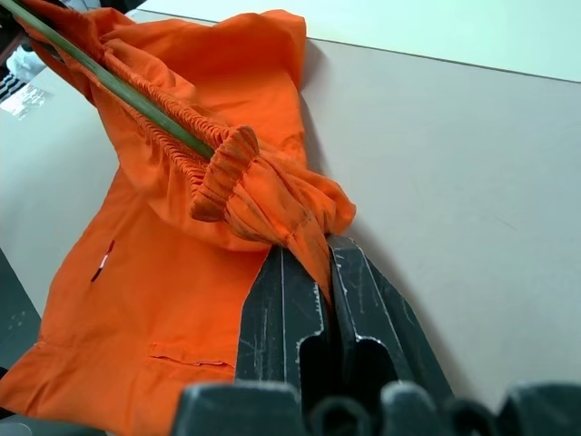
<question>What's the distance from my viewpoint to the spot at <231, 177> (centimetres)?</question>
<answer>8.2 cm</answer>
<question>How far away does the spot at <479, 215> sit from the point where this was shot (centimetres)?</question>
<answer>20.0 cm</answer>
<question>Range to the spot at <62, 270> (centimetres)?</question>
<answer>25.1 cm</answer>
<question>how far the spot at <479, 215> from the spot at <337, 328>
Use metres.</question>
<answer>0.170 m</answer>
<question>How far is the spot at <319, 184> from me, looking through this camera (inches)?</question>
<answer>3.9 in</answer>
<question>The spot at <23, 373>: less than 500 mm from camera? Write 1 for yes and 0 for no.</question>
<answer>1</answer>
